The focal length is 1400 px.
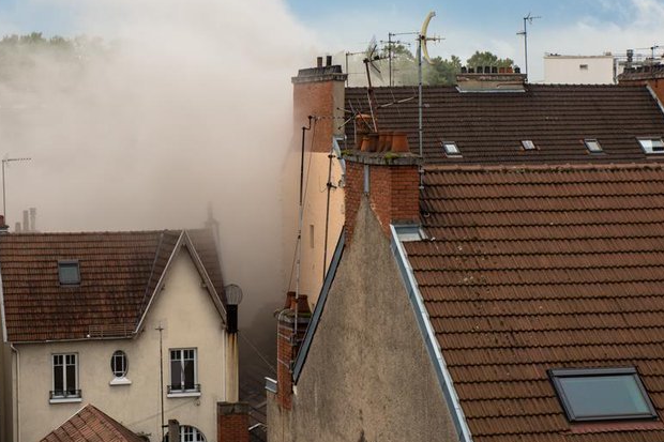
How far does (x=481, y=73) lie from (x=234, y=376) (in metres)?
11.9

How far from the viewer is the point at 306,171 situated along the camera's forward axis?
41.9 m

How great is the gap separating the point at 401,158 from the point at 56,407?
73.0ft

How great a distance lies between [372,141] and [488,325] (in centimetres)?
278

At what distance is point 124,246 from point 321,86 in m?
6.99

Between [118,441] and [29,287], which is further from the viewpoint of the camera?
[29,287]

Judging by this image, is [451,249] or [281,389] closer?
[451,249]

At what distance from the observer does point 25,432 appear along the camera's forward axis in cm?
3429

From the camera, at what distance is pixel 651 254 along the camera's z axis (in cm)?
1493

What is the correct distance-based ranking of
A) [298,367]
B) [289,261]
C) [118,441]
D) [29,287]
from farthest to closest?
[289,261] → [29,287] → [118,441] → [298,367]

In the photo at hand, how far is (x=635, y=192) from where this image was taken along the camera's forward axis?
15877 millimetres

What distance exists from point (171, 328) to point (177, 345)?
1.52 ft

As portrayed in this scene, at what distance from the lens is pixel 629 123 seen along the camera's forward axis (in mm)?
40134

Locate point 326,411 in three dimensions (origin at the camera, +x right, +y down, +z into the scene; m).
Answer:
(-0.07, 2.26, 16.63)

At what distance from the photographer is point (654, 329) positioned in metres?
14.0

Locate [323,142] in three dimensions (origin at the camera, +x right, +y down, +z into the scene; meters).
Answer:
(-0.22, -2.13, 38.17)

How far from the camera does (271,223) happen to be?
4858 centimetres

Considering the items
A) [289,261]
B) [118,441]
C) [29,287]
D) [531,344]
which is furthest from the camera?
[289,261]

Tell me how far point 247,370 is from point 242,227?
6068mm

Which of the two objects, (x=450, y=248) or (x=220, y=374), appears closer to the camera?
(x=450, y=248)

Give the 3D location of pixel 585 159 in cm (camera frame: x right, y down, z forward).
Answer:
(667, -161, 3731)

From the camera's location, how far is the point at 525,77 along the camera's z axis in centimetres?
4131

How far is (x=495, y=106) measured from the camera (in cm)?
3995
